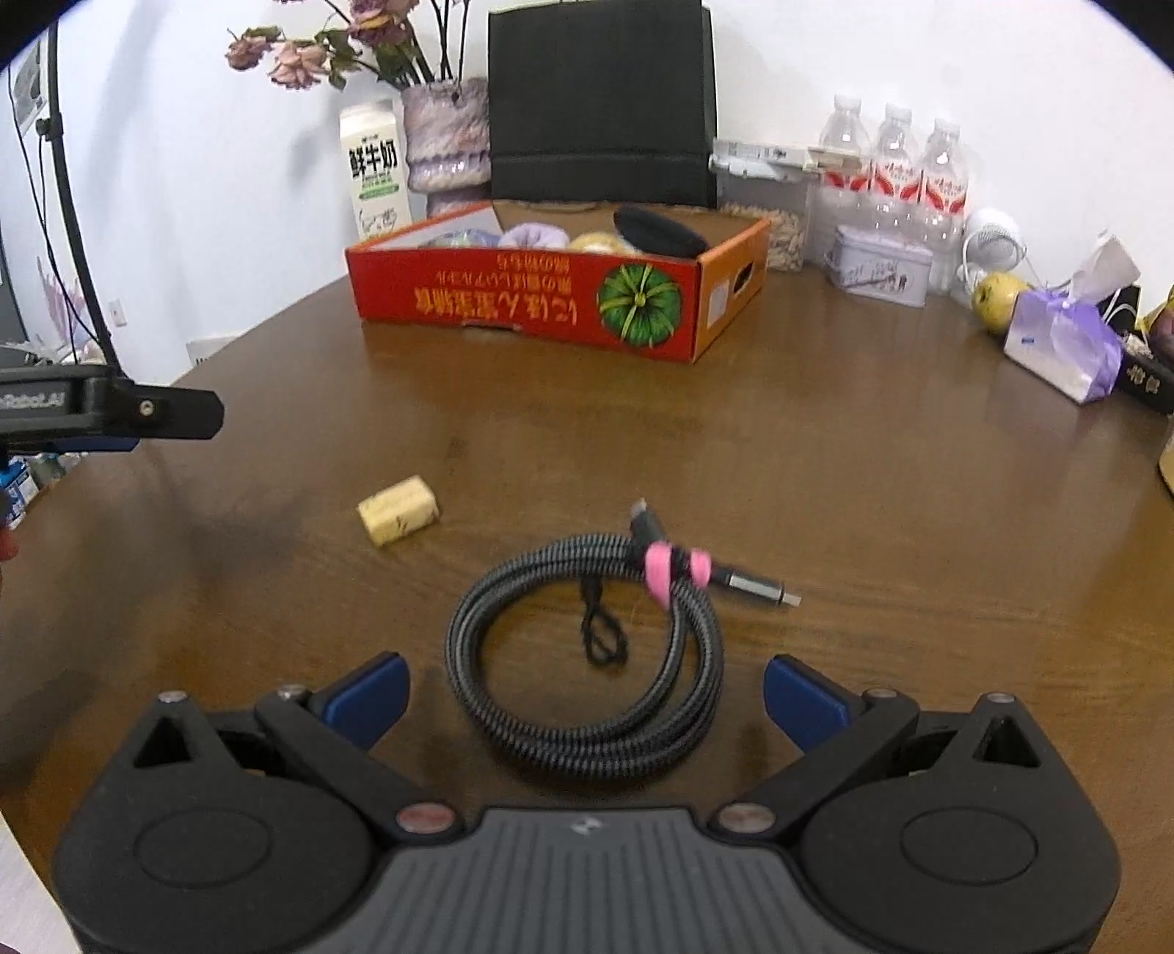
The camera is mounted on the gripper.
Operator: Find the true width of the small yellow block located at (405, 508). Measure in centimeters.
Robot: Maybe 3.2 centimeters.
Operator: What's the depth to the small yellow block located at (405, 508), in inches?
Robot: Looks like 8.7 inches.
